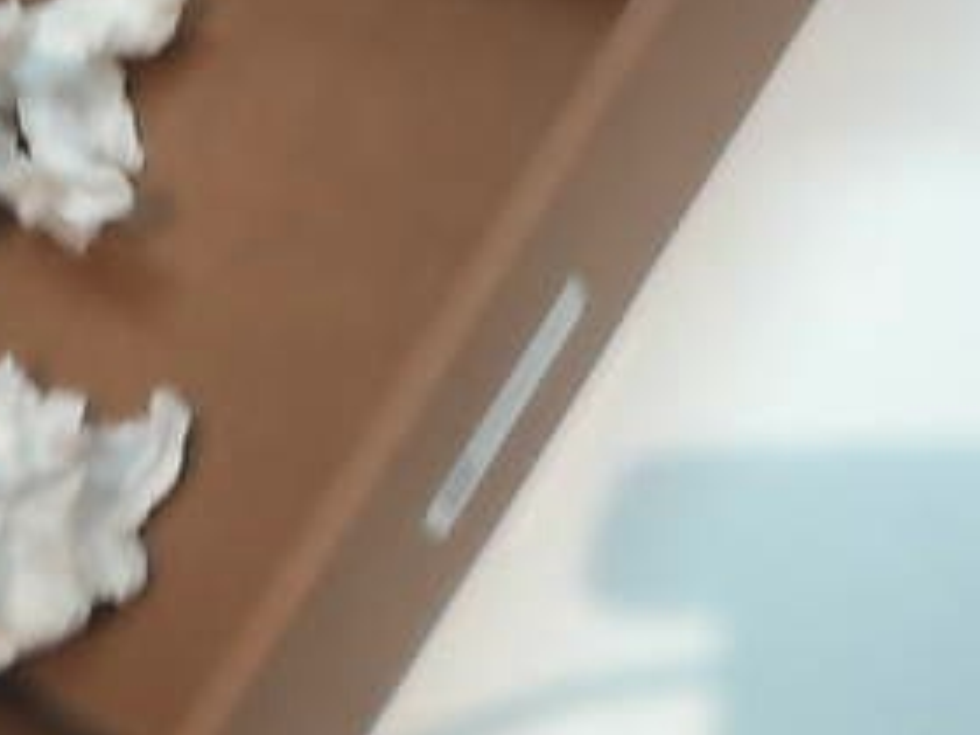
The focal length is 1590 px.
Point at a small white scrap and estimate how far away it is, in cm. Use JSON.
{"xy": [19, 99], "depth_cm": 29.3}
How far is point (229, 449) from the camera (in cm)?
27.9
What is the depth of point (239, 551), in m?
0.274
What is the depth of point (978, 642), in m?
0.236
